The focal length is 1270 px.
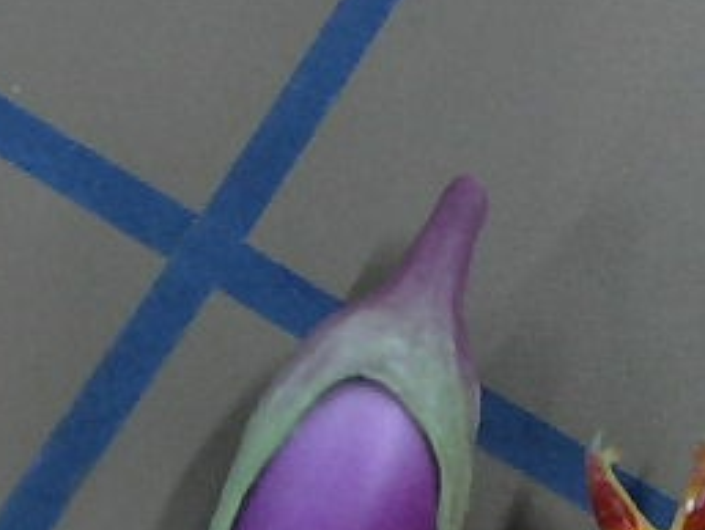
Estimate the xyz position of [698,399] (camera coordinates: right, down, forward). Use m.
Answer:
(0.064, 0.025, 0.232)

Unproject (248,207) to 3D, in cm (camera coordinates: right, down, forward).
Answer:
(-2.0, -1.1, 24.5)

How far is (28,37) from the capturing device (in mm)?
254

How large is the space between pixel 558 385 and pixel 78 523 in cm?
8.9

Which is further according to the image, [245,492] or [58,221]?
[58,221]

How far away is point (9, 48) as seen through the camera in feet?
0.833

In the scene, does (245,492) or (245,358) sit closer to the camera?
(245,492)

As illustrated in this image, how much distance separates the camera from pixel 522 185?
0.242 metres

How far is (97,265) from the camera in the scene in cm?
24.5

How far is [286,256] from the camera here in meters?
0.243

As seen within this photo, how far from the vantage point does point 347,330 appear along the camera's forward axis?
8.15 inches

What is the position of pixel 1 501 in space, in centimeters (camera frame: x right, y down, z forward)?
(-6.2, 4.1, 23.7)

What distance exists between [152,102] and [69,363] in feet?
0.169

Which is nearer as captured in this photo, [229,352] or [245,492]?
[245,492]

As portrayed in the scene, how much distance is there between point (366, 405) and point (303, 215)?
53mm

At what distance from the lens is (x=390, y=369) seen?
204mm

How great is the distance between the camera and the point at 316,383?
0.205 metres

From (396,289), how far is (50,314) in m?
0.071

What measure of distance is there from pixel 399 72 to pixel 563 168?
0.038m

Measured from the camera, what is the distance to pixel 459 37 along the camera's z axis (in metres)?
0.248
